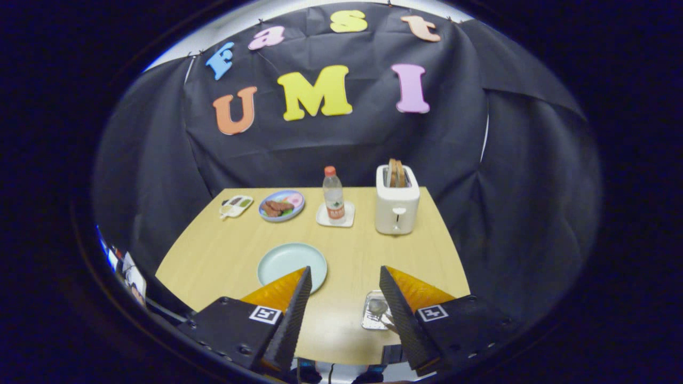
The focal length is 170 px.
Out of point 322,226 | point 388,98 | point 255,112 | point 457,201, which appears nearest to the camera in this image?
point 322,226

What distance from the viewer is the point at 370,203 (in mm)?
685

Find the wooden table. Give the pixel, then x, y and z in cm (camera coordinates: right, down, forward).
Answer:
[224,255], at (-43.7, 24.7, 46.1)

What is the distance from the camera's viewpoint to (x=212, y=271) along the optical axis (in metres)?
0.387

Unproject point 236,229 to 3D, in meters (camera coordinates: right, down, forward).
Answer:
(-0.455, 0.159, 0.594)

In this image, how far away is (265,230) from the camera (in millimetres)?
589

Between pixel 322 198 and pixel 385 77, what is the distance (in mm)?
722

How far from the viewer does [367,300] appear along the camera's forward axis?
332 mm

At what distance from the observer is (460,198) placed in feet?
2.686

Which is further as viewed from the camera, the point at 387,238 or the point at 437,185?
the point at 437,185

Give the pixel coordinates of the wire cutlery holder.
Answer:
[373, 316]

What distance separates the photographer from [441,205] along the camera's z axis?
888 millimetres

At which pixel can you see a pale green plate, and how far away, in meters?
[288,261], 0.457 meters

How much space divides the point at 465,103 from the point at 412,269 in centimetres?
87.5

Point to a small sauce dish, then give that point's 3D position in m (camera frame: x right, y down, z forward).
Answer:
[236, 206], at (-0.530, 0.058, 0.707)

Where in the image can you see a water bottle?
(333, 194)

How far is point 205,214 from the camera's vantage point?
683 mm

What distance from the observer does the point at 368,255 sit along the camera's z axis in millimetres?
470

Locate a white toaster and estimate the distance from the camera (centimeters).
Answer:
[397, 206], 45.9 centimeters

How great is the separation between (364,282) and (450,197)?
748mm

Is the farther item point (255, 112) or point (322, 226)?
point (255, 112)

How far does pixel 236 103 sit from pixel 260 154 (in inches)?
16.07

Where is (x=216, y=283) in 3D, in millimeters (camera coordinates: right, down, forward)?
(-413, 321, 350)
